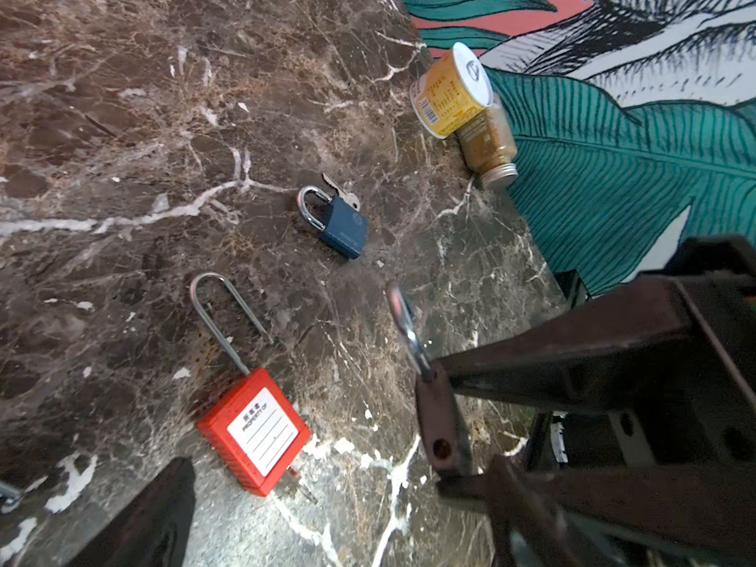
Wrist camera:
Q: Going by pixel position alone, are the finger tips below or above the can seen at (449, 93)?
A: below
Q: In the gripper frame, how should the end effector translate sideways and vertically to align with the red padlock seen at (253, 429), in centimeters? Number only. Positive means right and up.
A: [-4, -6]
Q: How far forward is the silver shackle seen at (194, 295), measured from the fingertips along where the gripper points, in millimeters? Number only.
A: 105
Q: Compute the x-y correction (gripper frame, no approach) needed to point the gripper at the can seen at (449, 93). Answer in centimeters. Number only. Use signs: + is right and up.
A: [13, 8]
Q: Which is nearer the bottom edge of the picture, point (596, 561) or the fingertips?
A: point (596, 561)
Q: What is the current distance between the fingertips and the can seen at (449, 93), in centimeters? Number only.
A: 40
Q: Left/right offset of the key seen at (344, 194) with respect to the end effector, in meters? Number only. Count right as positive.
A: 0.01
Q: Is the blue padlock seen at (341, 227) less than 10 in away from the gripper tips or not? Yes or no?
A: yes
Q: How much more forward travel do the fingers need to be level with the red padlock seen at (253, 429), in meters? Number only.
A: 0.07
